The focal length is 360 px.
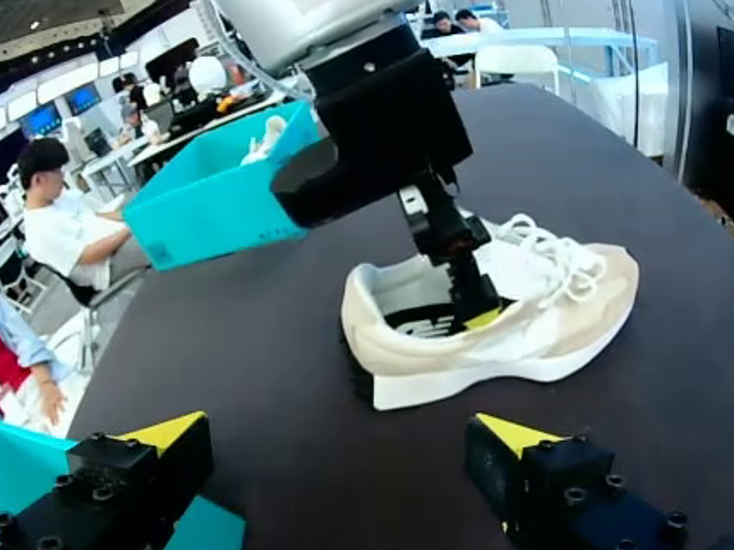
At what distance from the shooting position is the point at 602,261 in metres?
0.251

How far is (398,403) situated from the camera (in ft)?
0.971

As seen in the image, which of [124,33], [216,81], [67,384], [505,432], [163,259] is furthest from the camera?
[124,33]

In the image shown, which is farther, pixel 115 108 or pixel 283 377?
pixel 115 108

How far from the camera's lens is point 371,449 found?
0.911ft

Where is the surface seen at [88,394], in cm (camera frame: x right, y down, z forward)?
(-41.0, 17.8, 39.9)

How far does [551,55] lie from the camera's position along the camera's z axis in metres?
1.339

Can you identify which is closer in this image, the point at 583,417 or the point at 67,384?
the point at 583,417

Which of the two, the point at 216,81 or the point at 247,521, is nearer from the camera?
the point at 247,521

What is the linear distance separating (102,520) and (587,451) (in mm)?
105

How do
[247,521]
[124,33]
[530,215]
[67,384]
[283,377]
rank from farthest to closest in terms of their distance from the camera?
[124,33]
[67,384]
[530,215]
[283,377]
[247,521]

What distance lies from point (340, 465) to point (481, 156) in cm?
55.8

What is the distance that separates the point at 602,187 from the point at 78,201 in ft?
6.202

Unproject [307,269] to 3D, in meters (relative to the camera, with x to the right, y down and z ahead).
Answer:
(-0.080, -0.007, 0.487)

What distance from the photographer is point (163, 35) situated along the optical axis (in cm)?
536.0

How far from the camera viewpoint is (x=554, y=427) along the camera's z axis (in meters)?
0.248

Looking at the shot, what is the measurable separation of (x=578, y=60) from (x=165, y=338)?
4.789 meters

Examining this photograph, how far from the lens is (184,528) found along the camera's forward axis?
17.5cm

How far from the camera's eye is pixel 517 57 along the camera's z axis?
1.427 metres

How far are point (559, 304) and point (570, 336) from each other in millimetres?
30

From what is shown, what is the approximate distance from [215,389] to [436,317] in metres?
0.251

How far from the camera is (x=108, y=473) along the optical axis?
0.182ft

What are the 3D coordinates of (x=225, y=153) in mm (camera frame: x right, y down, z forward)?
(-346, -304, 815)
